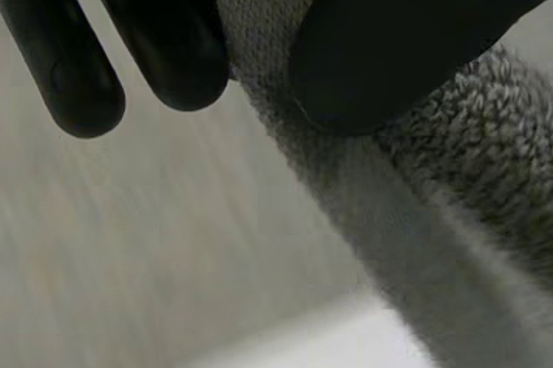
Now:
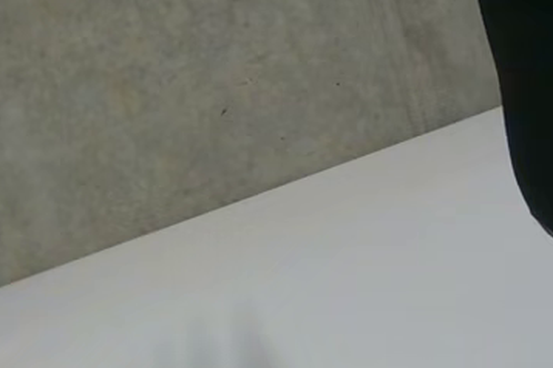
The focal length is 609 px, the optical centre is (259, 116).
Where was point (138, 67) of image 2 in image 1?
[64, 243]
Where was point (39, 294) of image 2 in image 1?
out of view
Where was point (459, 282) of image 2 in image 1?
out of view
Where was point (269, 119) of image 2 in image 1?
[210, 291]
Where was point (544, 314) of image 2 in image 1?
out of view
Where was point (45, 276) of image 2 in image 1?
out of view
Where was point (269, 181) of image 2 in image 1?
[211, 357]
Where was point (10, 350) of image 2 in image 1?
out of view
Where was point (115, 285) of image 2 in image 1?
out of view
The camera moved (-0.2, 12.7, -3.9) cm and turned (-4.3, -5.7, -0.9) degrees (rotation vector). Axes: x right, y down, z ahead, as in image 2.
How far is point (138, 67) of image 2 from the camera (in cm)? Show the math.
Same point in image 1: (64, 243)
Lens distortion: small
Without the rotation = (64, 243) rotated by (4.3, 5.7, 0.9) degrees = (129, 191)
Parallax in y = 191 - 67 = 124 px
Pixels from centre = 191 - 116 = 75 px
Depth = (focal length * move down - pixels from centre * move ahead) / parallax = (609 * 12.7 - 75 * (-3.9)) / 124 = (7734.3 - (-292.5)) / 124 = 8026.8 / 124 = 64.7 cm
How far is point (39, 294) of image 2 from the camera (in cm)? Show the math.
Same point in image 1: out of view, so can't triangulate
Estimated depth ~ 58.5 cm
